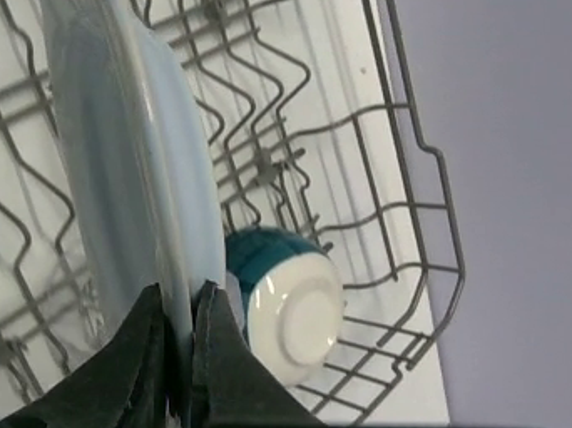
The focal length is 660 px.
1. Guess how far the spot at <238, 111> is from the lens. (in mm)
473
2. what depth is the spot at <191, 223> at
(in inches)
5.5
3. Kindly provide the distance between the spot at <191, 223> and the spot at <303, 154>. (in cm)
38.3
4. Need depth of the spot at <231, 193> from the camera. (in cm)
47.1
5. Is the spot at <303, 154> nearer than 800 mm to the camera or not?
yes
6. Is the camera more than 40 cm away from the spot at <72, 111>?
no
